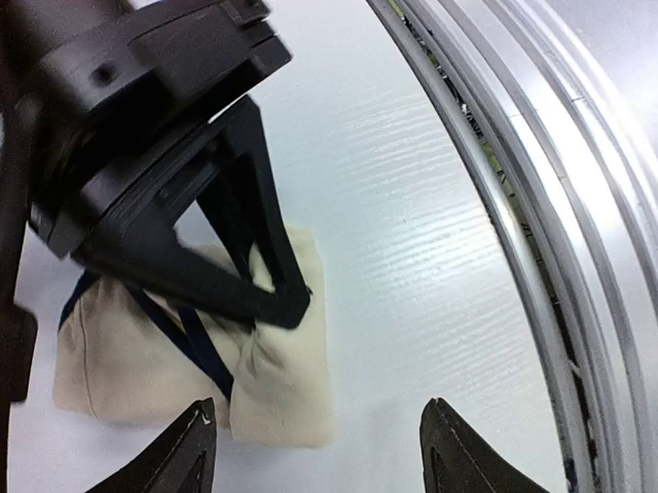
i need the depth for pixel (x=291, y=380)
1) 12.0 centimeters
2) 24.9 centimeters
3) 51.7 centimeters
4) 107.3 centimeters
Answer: 1
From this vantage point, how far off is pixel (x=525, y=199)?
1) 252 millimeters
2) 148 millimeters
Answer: 2
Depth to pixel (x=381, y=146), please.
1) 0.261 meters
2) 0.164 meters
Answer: 2
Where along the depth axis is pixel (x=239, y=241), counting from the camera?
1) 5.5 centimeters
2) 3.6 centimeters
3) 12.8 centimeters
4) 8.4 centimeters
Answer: 3
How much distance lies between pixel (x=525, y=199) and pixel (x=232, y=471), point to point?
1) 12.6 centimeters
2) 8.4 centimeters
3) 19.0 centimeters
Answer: 3
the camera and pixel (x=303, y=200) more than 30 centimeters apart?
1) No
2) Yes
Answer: 1
